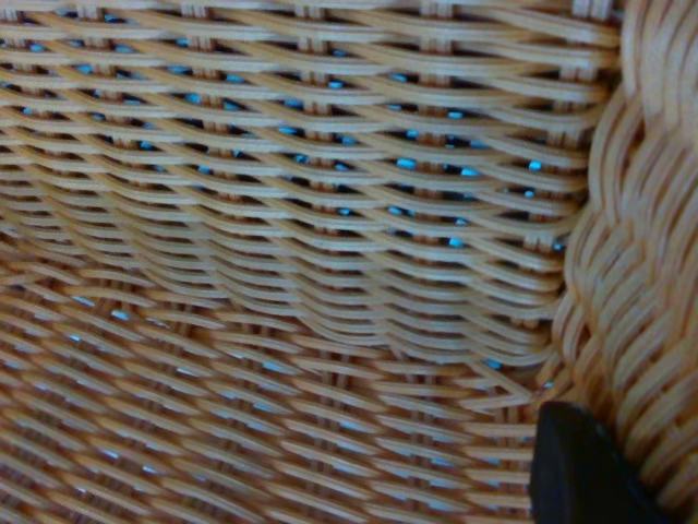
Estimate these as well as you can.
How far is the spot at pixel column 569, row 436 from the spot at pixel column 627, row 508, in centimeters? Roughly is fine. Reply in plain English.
The vector from the spot at pixel column 569, row 436 to the spot at pixel column 627, row 508 has a length of 2 centimeters.
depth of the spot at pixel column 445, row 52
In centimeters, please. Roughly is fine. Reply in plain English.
The distance between the lens and the spot at pixel column 445, row 52 is 15 centimeters.
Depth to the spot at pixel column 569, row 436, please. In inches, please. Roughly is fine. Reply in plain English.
Measured from the camera, the spot at pixel column 569, row 436 is 4 inches away.
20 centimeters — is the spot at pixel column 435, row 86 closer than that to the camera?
yes
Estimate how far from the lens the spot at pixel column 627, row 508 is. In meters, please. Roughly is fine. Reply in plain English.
The spot at pixel column 627, row 508 lies at roughly 0.09 meters from the camera.
